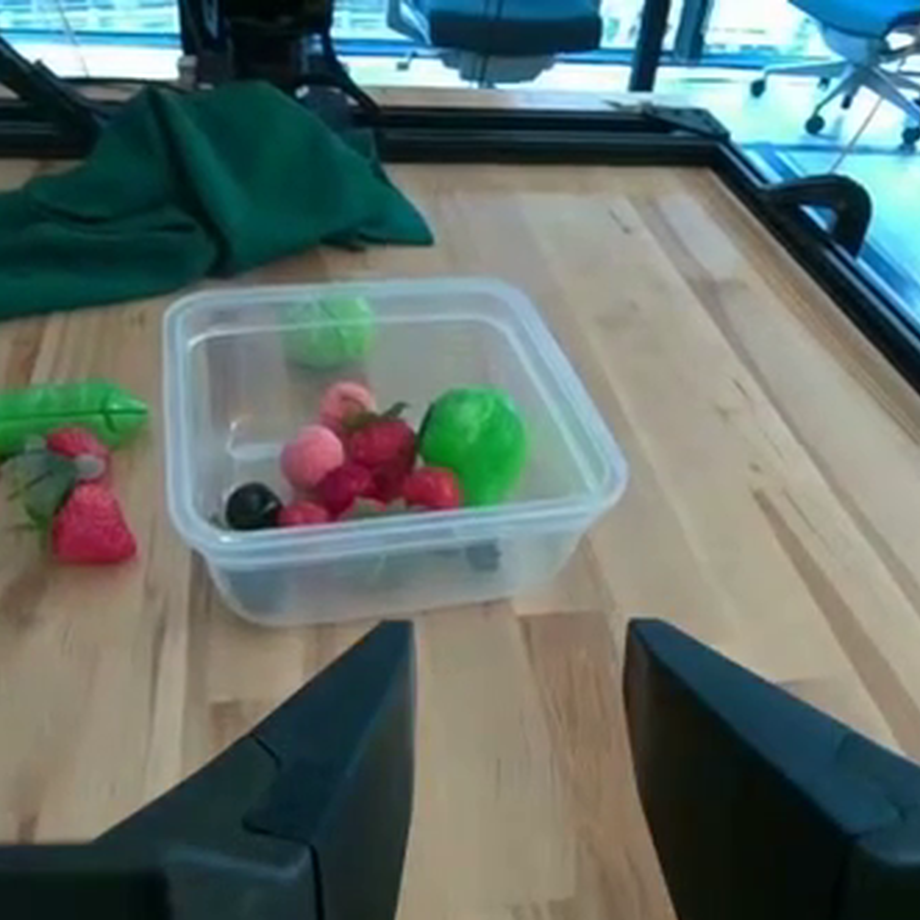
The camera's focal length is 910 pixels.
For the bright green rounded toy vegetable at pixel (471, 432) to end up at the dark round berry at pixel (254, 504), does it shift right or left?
left
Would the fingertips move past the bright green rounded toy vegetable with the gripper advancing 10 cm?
no
